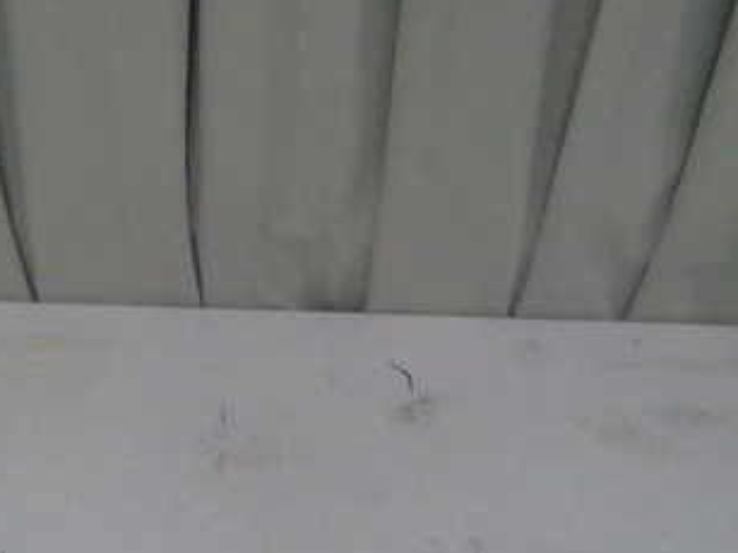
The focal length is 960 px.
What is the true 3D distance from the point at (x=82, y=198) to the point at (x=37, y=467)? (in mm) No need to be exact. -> Looks like 200 millimeters.
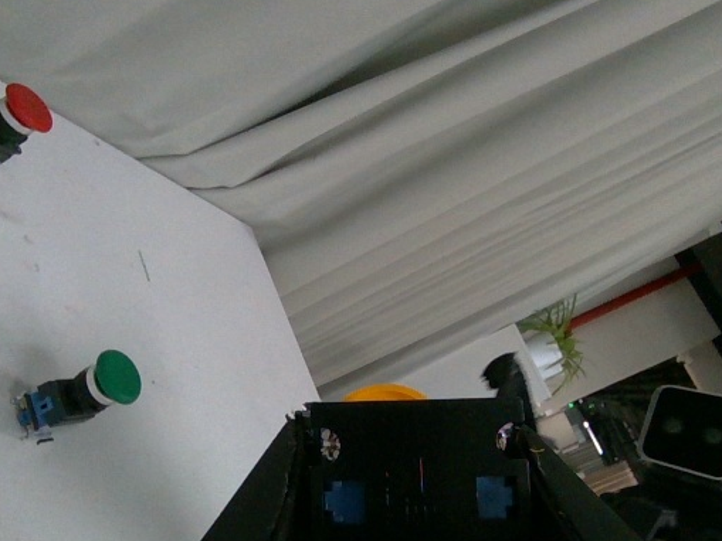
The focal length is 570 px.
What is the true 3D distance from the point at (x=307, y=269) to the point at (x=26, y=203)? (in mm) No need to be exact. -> Looks like 574 millimeters.
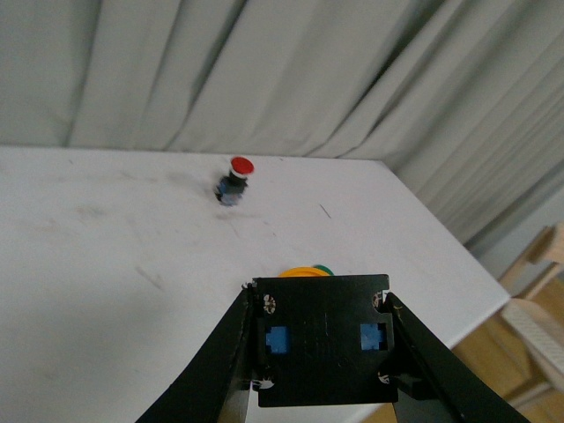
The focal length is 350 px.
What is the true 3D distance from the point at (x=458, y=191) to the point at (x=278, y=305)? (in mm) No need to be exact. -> Looks like 1250 millimeters.
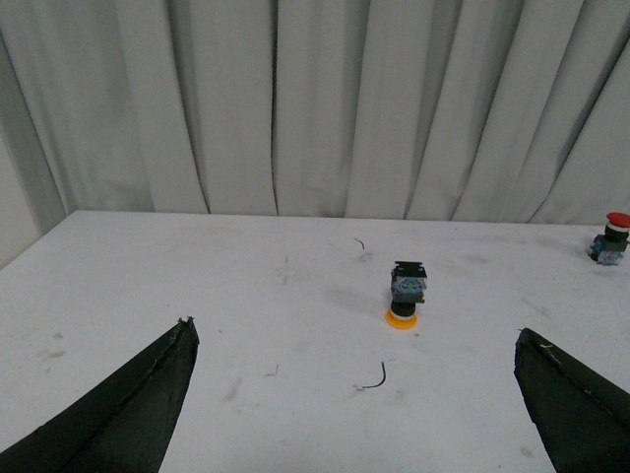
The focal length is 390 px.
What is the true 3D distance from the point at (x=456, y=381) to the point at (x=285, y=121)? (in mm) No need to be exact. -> Looks like 423 millimeters.
